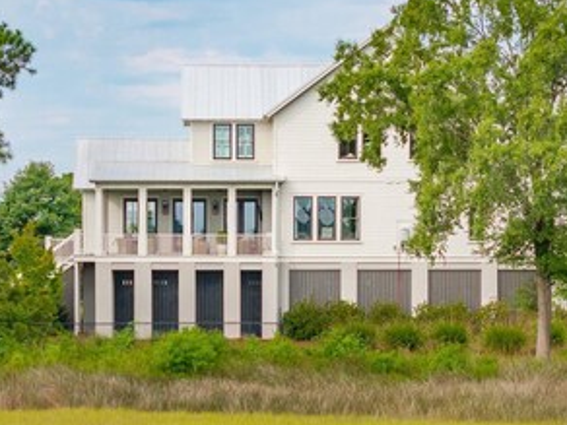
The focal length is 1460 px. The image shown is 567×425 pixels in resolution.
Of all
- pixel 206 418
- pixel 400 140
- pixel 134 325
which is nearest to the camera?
pixel 206 418

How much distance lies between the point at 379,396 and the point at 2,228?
1962 inches

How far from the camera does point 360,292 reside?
57376 mm

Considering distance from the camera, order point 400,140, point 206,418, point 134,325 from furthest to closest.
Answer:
point 134,325, point 400,140, point 206,418

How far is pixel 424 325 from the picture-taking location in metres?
50.9

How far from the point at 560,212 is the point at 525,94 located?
344 centimetres

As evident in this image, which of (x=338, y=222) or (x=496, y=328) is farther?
(x=338, y=222)

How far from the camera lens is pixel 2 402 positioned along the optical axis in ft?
107

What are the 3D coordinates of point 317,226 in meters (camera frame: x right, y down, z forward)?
(1.33, 0.53, 57.45)

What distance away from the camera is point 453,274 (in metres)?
57.3

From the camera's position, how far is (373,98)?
44179 millimetres

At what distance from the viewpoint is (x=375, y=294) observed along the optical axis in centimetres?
5732

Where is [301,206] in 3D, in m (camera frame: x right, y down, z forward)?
(0.72, -0.23, 57.51)

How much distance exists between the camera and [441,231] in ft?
137

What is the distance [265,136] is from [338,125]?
12.8m

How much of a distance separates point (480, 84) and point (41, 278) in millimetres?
16574

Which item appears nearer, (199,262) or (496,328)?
(496,328)

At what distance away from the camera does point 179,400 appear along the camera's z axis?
3235cm

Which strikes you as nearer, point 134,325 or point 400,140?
point 400,140

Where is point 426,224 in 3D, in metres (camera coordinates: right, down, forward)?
(3.97, 0.32, 40.78)

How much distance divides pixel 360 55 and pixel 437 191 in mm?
7526

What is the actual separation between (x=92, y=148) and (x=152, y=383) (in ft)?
83.2

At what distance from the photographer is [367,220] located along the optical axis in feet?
188
